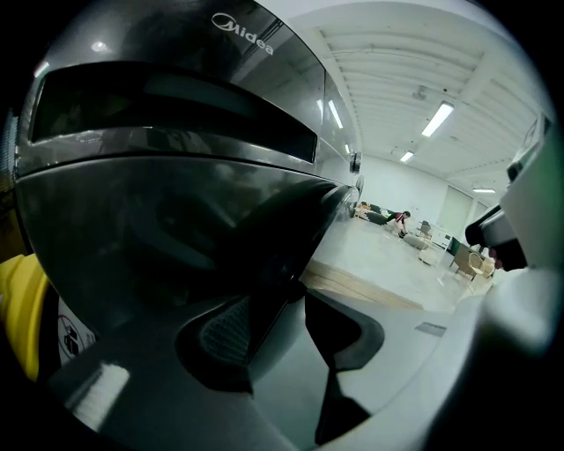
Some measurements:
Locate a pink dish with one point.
This photo doesn't show any pink dish.
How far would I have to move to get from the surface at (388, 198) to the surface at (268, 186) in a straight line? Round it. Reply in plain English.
Around 6.1m, point to point.
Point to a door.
(177, 229)
